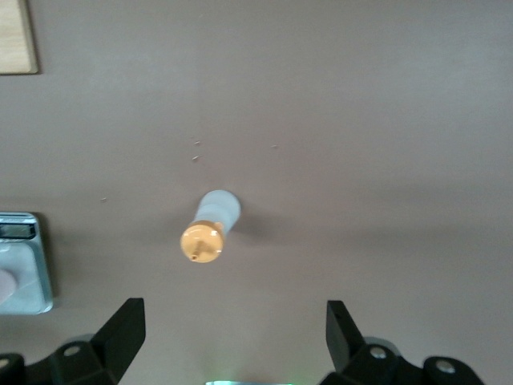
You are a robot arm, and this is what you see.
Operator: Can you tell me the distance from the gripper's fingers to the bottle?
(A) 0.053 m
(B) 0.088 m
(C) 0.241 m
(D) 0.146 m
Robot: (C) 0.241 m
